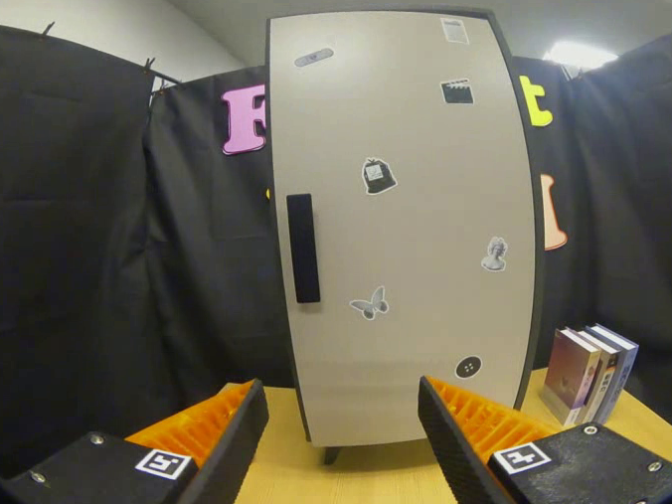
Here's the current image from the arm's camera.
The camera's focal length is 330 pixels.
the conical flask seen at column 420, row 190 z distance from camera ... conical flask not found
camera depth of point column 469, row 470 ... 7.5 cm
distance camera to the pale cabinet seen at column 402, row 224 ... 39.6 cm
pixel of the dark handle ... column 302, row 249
